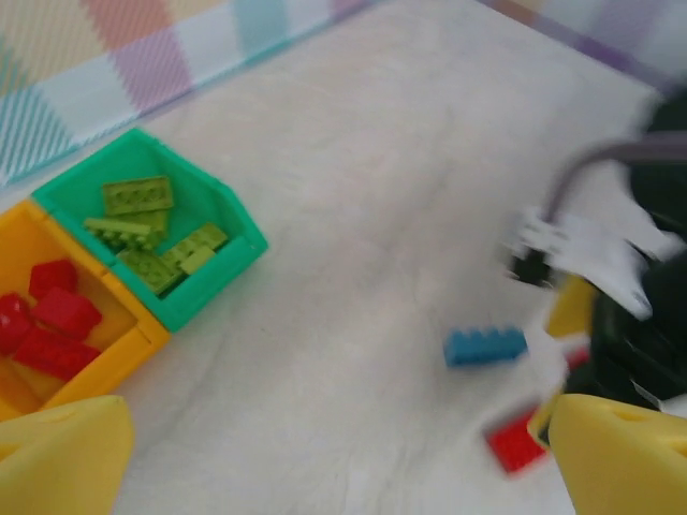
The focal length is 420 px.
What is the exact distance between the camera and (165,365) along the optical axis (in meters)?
0.377

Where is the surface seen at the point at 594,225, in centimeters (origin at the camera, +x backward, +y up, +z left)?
(-24.7, 2.0, -15.1)

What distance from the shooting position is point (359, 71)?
602 mm

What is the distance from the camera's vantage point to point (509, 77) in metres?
0.594

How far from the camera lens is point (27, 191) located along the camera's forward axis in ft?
1.603

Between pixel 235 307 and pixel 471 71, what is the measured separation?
47.2 centimetres

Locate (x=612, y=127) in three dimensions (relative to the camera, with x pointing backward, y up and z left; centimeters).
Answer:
(-54.0, 17.1, -35.6)

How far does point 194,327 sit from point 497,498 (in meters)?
0.294

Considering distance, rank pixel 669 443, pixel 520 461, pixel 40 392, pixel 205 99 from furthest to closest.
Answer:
pixel 205 99 > pixel 40 392 > pixel 520 461 > pixel 669 443

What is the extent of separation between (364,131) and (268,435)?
1.223 ft

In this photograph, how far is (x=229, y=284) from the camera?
1.377 ft

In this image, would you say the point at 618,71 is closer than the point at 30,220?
No

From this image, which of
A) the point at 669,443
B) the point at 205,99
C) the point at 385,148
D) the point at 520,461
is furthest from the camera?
the point at 205,99

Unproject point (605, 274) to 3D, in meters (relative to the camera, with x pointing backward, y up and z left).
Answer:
(-0.219, -0.008, -0.141)

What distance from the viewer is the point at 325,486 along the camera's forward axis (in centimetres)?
32.6

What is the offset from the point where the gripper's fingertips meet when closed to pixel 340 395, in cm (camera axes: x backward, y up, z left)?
(-27.0, -8.2, -0.2)

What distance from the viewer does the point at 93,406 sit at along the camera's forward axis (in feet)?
0.270

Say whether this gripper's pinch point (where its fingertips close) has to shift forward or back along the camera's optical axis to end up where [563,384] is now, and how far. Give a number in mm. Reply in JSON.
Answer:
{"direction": "forward", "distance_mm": 131}

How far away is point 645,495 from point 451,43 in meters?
0.691

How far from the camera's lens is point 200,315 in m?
0.402

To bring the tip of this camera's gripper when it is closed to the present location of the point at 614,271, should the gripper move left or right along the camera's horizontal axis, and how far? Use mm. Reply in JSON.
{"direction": "right", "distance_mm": 145}

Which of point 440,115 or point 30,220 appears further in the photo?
point 440,115

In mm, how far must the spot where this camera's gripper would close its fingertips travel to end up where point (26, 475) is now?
56

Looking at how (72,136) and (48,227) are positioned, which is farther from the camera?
(72,136)

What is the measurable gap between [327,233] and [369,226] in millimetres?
46

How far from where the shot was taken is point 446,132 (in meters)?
0.534

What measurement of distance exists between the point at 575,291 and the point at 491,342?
82 millimetres
